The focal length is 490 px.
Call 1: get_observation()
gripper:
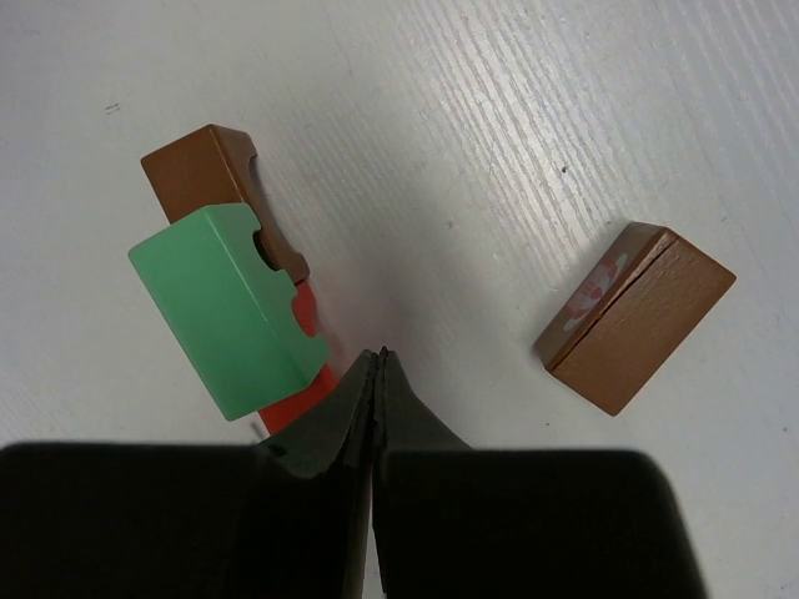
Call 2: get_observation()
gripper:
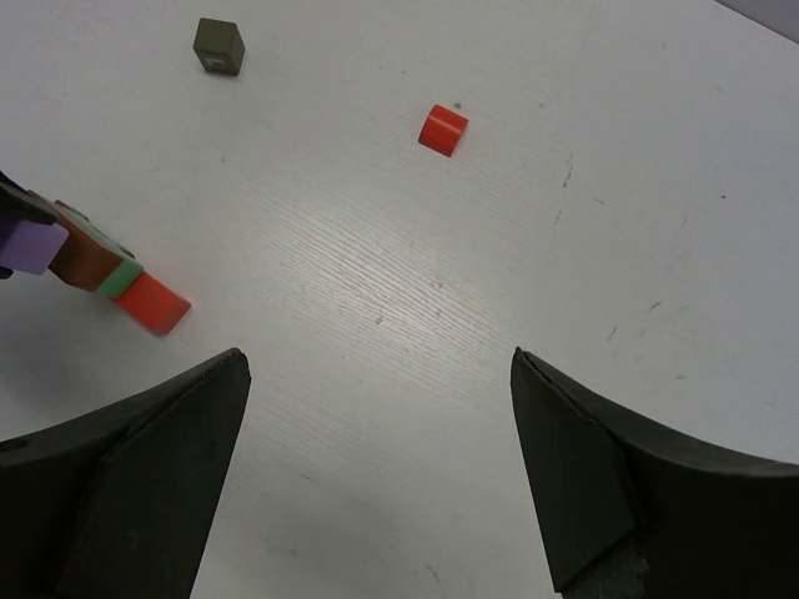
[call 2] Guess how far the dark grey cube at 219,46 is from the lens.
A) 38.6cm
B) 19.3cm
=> A)
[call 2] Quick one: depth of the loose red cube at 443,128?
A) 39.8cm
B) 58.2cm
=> A)
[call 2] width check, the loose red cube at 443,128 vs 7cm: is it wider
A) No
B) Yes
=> A)
